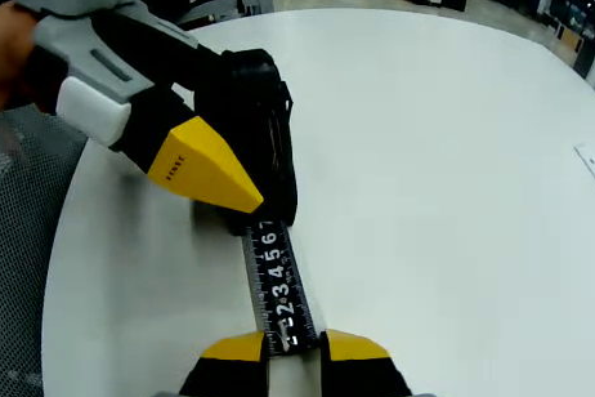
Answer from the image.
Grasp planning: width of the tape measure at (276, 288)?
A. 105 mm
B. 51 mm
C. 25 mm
C
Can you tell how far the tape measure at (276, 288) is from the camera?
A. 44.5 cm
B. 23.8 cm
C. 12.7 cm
C
